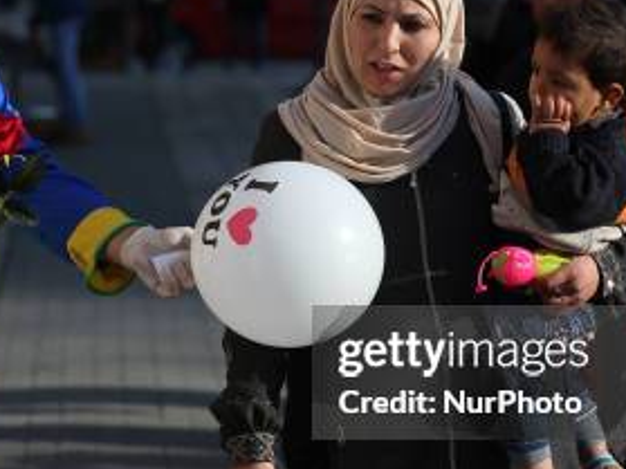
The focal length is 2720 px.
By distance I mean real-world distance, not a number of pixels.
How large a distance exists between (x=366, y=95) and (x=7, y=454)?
5001 mm

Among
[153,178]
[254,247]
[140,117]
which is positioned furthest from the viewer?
[140,117]

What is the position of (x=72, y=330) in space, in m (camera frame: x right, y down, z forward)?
(-1.05, 0.42, 11.90)

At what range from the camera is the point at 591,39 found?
4524mm

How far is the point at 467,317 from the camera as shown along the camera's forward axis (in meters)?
4.45

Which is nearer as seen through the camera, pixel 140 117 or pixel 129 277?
pixel 129 277

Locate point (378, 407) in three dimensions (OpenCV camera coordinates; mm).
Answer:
(105, 280, 4425)

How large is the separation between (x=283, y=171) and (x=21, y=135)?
0.60 meters

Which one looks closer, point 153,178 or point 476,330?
point 476,330

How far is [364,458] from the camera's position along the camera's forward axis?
444cm

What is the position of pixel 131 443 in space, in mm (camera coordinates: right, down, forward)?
(-630, 724, 9431)

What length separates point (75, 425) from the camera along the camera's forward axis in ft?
32.0

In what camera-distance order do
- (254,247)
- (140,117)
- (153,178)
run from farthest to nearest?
(140,117), (153,178), (254,247)

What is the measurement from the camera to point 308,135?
14.4ft

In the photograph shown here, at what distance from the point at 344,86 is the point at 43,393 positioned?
20.0 ft

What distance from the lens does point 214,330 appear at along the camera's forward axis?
11847 mm

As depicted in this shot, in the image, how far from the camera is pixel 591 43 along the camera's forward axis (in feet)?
14.8

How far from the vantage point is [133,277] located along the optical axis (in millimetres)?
4414

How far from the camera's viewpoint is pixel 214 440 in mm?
9420

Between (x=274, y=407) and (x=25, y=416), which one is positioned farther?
(x=25, y=416)

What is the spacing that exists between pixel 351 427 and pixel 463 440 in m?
0.18

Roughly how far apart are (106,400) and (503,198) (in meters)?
5.92

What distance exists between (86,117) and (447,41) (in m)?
18.3
